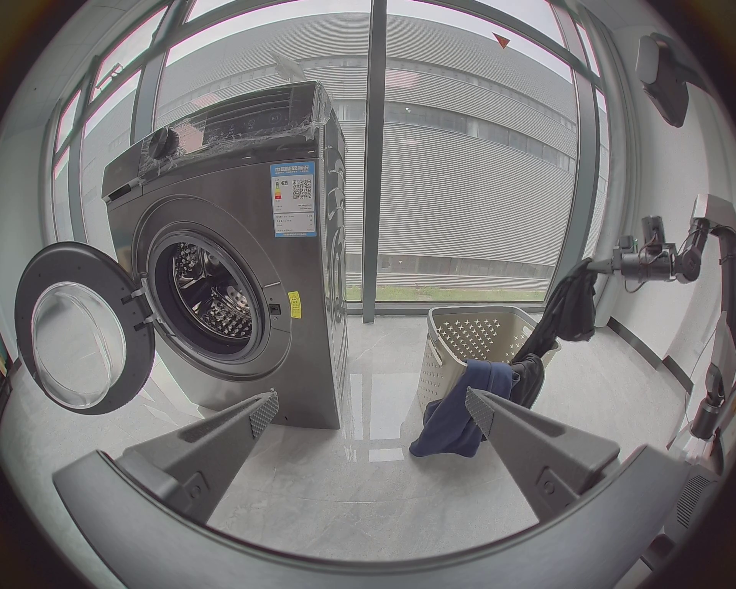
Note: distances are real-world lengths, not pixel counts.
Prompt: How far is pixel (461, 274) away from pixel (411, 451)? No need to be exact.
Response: 105 centimetres.

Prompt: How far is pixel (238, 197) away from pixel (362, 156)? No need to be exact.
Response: 78 centimetres.

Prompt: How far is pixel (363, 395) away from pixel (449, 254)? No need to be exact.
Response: 92 centimetres.

